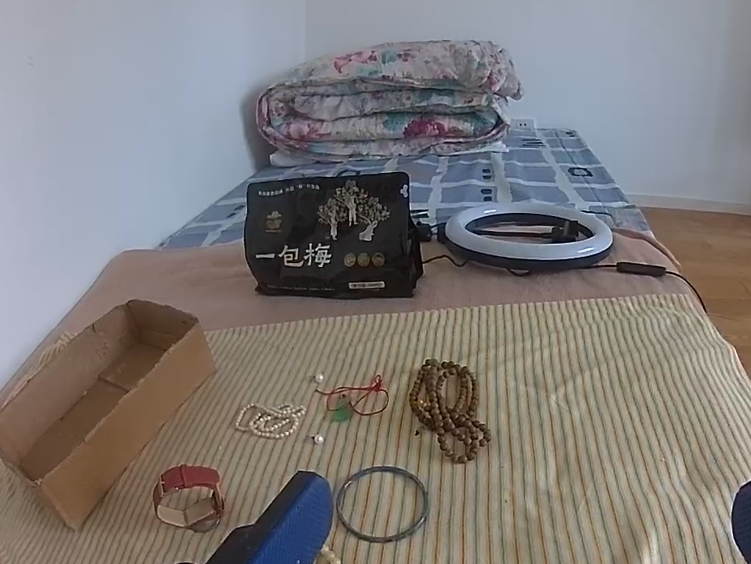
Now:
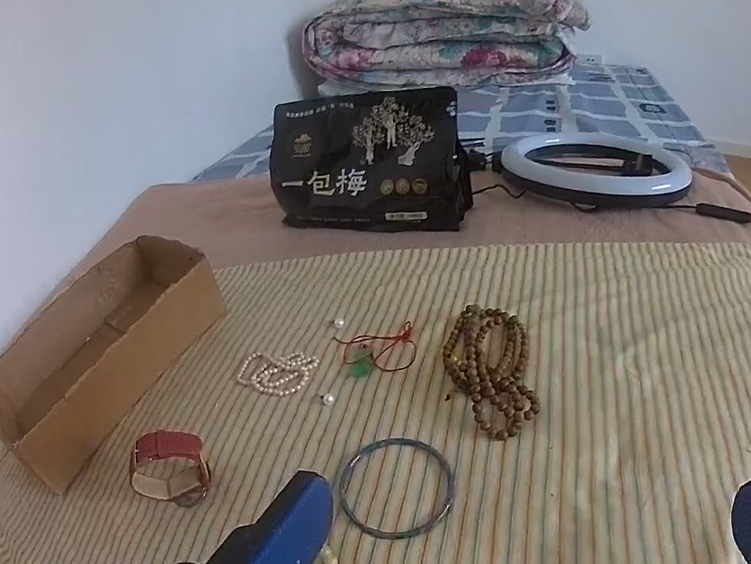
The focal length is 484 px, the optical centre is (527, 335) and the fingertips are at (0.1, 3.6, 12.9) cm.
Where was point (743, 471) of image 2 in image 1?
[658, 477]
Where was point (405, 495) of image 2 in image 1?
[390, 508]
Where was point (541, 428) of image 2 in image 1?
[493, 452]
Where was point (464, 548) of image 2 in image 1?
[440, 545]
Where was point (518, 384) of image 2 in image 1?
[472, 420]
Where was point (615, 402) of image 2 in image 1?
[551, 430]
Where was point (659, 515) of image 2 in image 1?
[592, 512]
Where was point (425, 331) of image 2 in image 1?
[393, 381]
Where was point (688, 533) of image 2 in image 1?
[616, 524]
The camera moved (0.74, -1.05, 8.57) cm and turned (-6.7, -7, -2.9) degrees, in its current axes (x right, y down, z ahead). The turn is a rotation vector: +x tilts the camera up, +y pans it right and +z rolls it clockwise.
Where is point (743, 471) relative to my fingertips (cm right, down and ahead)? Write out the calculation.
Match in image 1: (658, 477)
Lens distortion: too large to triangulate
Depth by eye: about 27.8 cm
Right of the camera: about 13.7 cm
Down from the camera: about 8.7 cm
From the fingertips = (right, down, depth) - fingertips = (13.7, 8.7, 27.8) - (0.1, 3.6, 12.9) = (13.6, 5.1, 14.9) cm
Is that point where the fingertips would close? no
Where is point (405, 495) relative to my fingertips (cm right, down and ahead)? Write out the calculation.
Match in image 1: (390, 508)
Lens distortion: too large to triangulate
Depth by eye: about 26.9 cm
Right of the camera: about -7.2 cm
Down from the camera: about 9.4 cm
From the fingertips = (right, down, depth) - fingertips = (-7.2, 9.4, 26.9) - (0.1, 3.6, 12.9) = (-7.3, 5.8, 14.0) cm
Is that point where the fingertips would close? no
